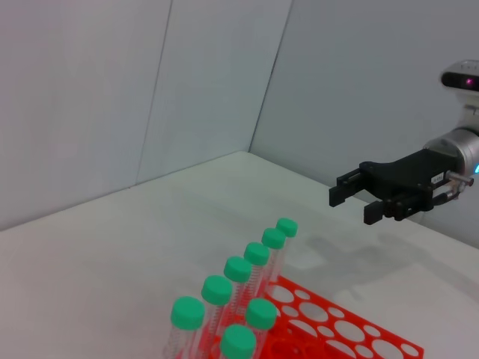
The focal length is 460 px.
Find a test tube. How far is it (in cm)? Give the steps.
Location: (188, 310)
Edge pixels: (172, 326), (197, 331)
Size in pixels = √((197 - 172)² + (331 - 326)²) = 25 px
Actual size ≈ 1.7 cm
Depth = focal length · actual size / size in pixels = 460 · 1.7 / 25 = 31.3 cm
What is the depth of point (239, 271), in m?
0.350
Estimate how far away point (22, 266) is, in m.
0.464
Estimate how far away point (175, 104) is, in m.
0.702
